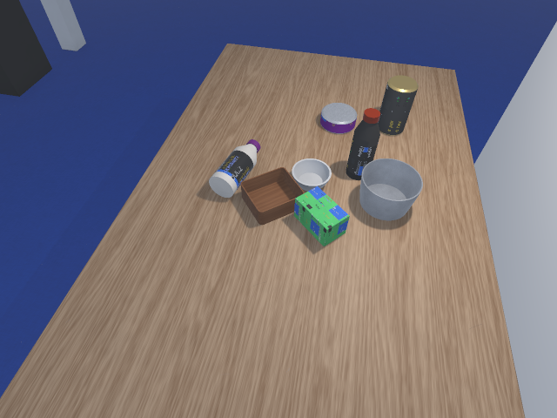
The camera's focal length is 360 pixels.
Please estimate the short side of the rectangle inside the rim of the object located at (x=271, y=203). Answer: 3.3 inches
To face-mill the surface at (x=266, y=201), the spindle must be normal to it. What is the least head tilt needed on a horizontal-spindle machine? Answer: 90 deg
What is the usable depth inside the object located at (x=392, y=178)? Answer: 2.4 inches
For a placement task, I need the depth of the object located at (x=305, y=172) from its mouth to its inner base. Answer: 1.1 inches
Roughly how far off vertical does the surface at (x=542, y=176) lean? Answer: 0 deg
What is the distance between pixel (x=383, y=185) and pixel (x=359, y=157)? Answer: 3.4 inches
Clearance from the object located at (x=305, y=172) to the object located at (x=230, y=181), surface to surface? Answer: 3.1 inches
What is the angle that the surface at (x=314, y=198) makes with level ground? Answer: 0 deg
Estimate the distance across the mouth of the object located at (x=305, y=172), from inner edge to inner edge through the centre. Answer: 2.9 inches
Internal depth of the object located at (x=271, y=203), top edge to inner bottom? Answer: 1.4 inches
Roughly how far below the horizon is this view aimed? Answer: 50 deg
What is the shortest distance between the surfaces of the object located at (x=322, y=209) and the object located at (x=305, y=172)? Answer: 0.8 inches
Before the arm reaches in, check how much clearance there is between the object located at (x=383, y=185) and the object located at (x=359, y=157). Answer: 0.5 inches
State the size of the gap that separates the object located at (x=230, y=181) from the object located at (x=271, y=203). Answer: 0.3 inches
